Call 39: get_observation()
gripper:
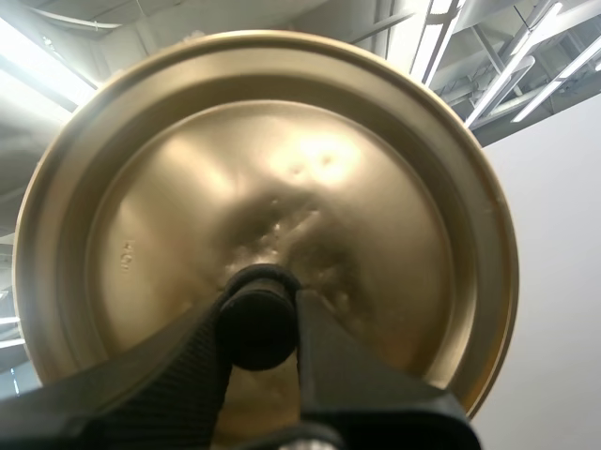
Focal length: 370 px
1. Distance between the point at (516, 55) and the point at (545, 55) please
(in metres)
1.60 m.
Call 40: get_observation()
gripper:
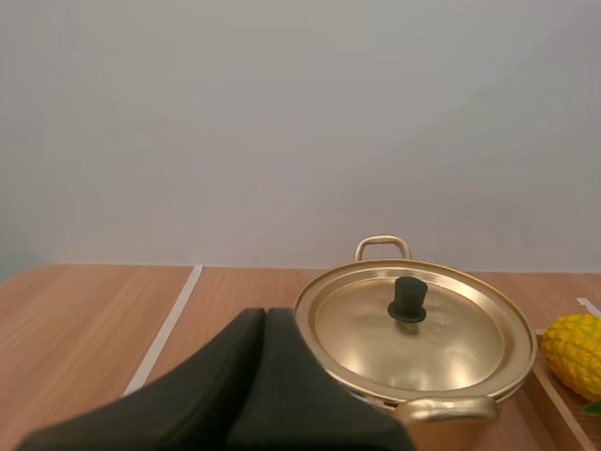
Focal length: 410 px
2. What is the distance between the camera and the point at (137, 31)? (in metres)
0.41 m.
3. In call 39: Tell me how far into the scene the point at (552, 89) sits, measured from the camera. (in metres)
4.80 m.
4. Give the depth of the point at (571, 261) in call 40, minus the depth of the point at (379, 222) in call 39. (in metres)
0.34 m.
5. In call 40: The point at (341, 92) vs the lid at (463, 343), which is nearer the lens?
The lid at (463, 343).
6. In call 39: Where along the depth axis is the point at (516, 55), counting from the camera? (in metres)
3.76 m.
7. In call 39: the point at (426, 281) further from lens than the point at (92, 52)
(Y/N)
N.
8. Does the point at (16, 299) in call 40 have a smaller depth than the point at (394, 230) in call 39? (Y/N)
N.
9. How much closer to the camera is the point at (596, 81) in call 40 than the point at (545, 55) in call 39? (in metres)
4.47 m.
